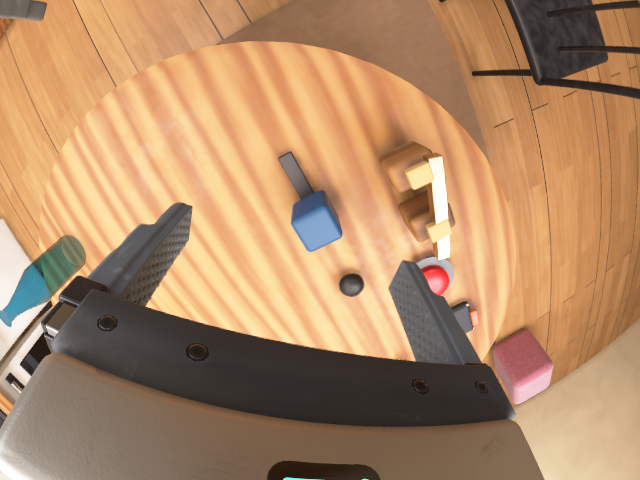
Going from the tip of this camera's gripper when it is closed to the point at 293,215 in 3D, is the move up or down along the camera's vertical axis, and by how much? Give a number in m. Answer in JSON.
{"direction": "up", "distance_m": 0.041}

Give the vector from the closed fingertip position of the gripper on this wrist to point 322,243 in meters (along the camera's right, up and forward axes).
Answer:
(0.015, 0.000, 0.284)

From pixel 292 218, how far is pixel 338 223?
6.7 centimetres

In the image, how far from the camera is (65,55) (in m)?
0.894

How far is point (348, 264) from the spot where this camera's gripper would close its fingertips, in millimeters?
416

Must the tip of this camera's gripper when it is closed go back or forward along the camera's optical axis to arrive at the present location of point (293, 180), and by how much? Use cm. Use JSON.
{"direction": "forward", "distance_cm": 32.1}

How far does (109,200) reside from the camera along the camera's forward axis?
1.564ft

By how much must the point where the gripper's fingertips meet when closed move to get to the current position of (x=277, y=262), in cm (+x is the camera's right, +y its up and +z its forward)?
(-6.7, -3.6, 40.0)

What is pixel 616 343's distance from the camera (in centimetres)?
213.2

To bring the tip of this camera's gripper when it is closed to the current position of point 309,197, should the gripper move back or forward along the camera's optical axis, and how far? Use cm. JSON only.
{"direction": "forward", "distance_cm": 31.6}

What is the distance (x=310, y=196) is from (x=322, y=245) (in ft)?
0.277

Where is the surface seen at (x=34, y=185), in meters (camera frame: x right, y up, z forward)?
(-1.649, 0.315, 1.170)

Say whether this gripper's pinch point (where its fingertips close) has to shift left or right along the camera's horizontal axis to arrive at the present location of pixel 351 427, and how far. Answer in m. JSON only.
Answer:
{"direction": "right", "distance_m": 0.018}

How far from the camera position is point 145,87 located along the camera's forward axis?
1.290 feet

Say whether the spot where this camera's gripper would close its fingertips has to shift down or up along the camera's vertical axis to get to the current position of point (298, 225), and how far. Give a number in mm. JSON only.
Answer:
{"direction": "up", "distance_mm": 25}

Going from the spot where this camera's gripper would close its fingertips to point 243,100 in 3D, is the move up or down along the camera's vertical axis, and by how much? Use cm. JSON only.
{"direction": "up", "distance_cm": 21.9}

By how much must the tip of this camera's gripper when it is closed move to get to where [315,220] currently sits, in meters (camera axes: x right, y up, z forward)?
(0.006, 0.032, 0.267)

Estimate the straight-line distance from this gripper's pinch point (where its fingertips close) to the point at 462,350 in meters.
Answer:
0.091

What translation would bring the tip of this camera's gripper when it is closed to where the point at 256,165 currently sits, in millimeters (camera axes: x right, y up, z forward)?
(-90, 125, 316)

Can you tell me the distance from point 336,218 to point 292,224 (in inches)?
2.64
